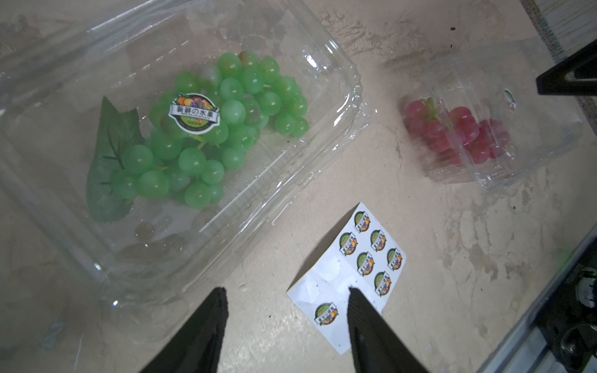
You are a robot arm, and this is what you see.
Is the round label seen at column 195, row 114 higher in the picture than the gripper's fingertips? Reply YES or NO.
YES.
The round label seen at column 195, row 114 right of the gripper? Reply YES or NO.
NO
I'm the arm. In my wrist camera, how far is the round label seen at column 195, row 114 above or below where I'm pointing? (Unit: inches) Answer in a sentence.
In the gripper's frame, the round label seen at column 195, row 114 sits relative to its pointing line, up or down, at 2.6 inches up.
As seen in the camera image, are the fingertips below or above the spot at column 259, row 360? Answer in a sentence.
The fingertips appear above the spot at column 259, row 360 in the camera image.
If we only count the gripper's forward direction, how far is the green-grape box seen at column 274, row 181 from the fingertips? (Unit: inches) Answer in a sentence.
The forward distance from the fingertips along the approach axis to the green-grape box seen at column 274, row 181 is 4.6 inches.
